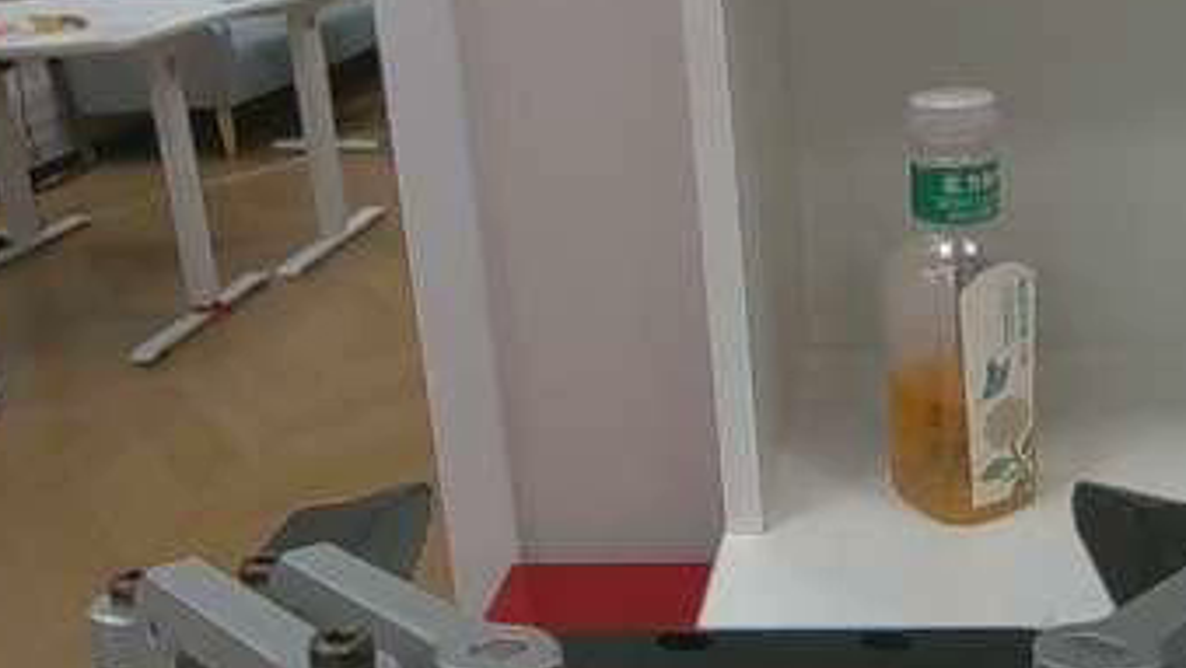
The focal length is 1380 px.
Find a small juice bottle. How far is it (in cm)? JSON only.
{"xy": [953, 299], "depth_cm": 61.0}
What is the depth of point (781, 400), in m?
0.73
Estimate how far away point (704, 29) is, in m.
0.58
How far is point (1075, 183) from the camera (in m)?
0.81
